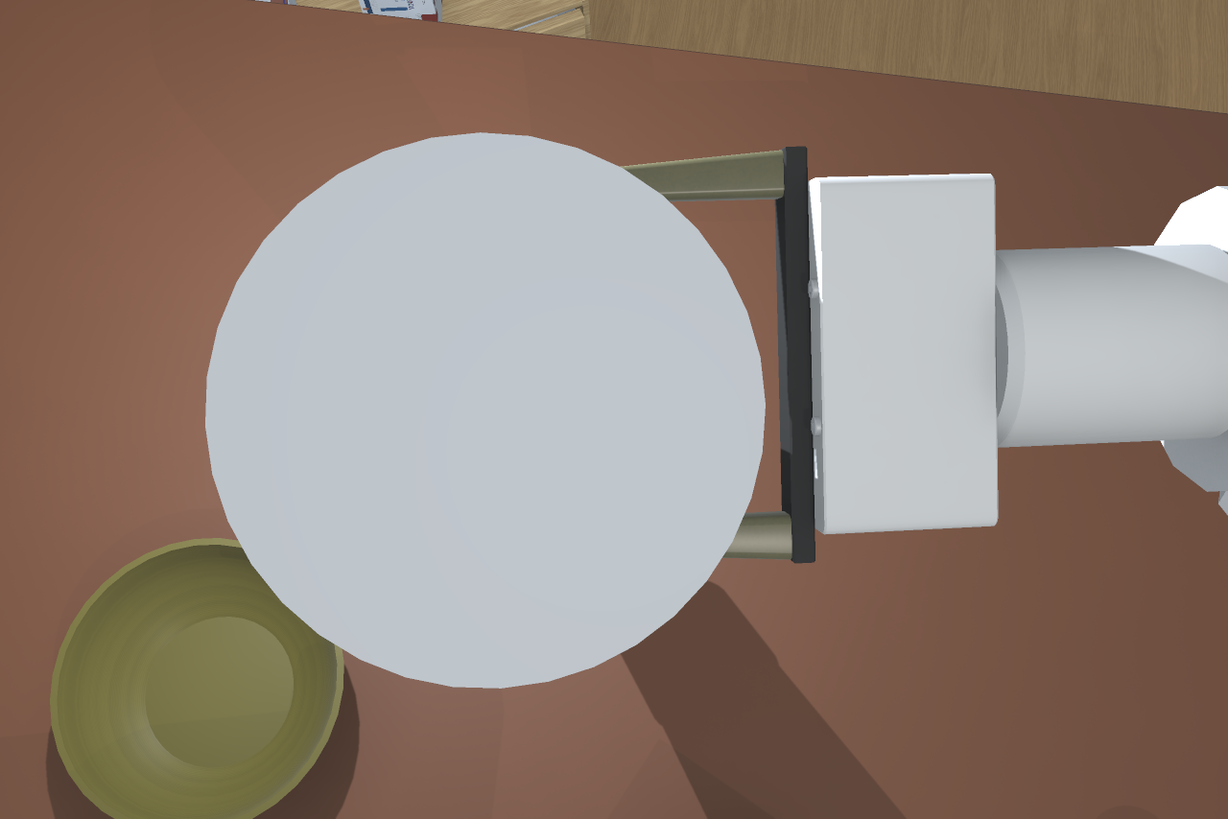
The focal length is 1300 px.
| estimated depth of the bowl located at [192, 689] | 58.8 centimeters |
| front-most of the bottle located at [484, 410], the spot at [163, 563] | the bottle located at [484, 410] |
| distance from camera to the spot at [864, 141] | 67.7 centimeters |
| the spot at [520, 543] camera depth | 17.9 centimeters |
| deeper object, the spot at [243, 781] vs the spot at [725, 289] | the spot at [243, 781] |
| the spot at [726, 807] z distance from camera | 56.9 centimeters |
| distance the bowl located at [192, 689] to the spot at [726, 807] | 24.5 centimeters |
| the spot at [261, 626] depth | 59.6 centimeters |
